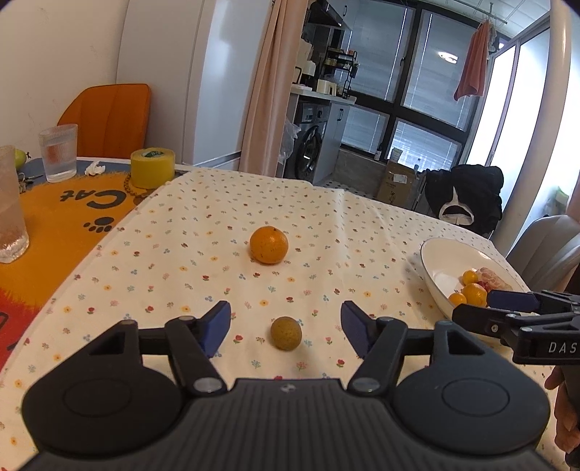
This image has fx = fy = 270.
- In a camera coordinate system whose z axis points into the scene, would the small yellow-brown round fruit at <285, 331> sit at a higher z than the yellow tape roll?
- No
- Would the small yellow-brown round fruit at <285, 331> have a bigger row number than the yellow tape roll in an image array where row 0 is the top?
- Yes
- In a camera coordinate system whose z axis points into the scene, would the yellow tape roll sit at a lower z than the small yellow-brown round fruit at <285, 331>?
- No
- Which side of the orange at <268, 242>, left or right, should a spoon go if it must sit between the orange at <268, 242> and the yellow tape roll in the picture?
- Left
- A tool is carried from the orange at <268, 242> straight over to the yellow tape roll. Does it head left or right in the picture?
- Left
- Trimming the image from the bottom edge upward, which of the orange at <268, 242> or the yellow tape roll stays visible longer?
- The yellow tape roll
